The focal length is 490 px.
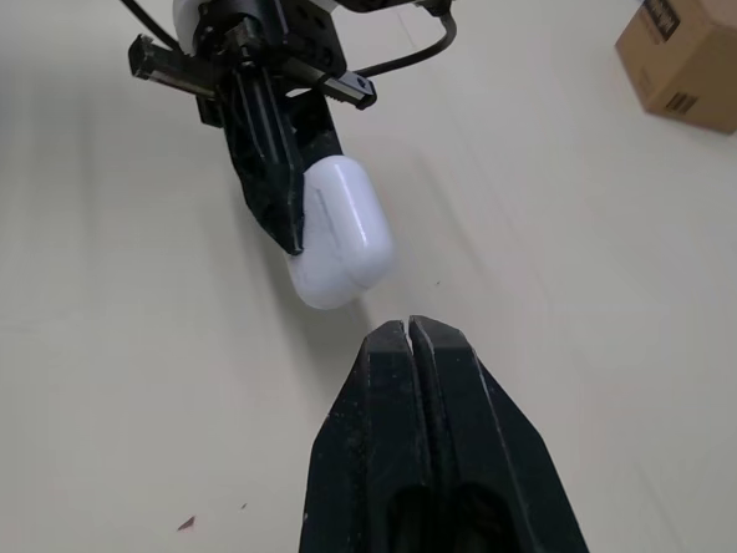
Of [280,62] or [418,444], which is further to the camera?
[280,62]

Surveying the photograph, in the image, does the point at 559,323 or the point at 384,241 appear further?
the point at 559,323

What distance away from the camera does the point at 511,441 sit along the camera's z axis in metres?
0.06

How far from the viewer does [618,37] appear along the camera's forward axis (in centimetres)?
56.0

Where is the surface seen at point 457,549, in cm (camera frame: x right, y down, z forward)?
(1.1, 3.5, 6.1)

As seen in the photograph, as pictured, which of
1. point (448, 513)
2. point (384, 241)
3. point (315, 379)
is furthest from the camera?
point (315, 379)

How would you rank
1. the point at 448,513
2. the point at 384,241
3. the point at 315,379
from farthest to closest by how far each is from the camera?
the point at 315,379 → the point at 384,241 → the point at 448,513

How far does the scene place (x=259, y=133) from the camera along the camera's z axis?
17.6 centimetres

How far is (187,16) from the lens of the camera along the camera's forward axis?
7.50 inches

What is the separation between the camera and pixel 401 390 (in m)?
0.07

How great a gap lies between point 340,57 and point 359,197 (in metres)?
0.07

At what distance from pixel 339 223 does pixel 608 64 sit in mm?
534

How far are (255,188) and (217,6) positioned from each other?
7.2 cm

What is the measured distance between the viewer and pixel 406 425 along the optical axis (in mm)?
64

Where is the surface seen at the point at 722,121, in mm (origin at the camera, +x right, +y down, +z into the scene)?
(358, -157, 492)

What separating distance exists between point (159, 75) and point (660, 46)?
507 mm

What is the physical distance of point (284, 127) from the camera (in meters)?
0.18

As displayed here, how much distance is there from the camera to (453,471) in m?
0.06

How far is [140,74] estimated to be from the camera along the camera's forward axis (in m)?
0.18

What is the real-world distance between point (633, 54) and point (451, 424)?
0.60 metres

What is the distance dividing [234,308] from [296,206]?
0.300ft

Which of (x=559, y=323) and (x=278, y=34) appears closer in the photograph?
(x=278, y=34)

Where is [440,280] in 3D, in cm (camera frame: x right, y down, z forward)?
(4.3, 0.3, 29.5)
